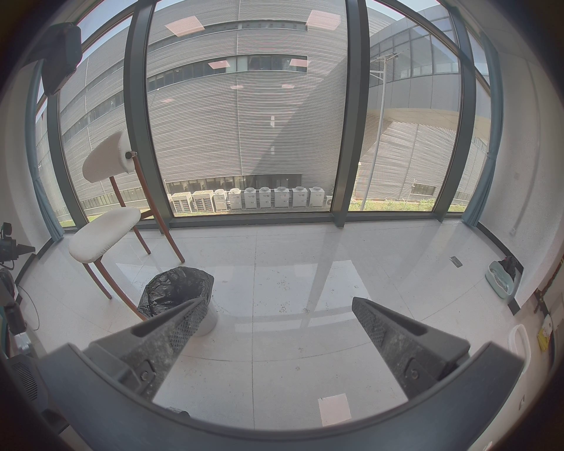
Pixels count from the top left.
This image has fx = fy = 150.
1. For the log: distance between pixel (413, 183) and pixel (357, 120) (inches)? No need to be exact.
38 in
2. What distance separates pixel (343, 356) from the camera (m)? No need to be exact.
0.46 m
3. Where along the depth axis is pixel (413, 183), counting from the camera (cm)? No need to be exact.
116 cm
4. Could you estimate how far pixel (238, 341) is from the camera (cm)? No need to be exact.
53 cm
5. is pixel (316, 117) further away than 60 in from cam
no
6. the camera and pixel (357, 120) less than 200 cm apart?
yes
